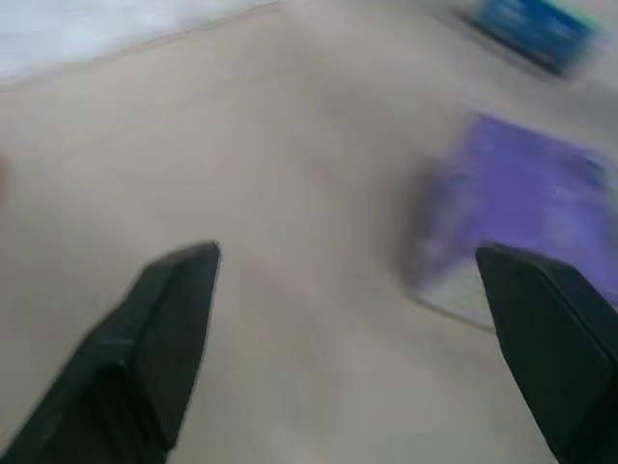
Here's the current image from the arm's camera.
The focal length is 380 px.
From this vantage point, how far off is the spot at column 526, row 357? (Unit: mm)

77 mm.

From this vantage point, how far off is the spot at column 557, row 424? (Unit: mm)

68 mm.

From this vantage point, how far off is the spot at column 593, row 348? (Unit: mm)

59 mm.

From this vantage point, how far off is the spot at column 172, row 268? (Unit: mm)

74 mm.

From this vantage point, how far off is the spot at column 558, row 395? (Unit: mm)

67 mm.

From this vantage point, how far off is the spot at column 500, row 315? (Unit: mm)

89 mm.

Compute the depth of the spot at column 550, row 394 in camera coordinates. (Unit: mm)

69 mm.

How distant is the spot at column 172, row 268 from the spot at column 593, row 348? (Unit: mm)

74 mm.

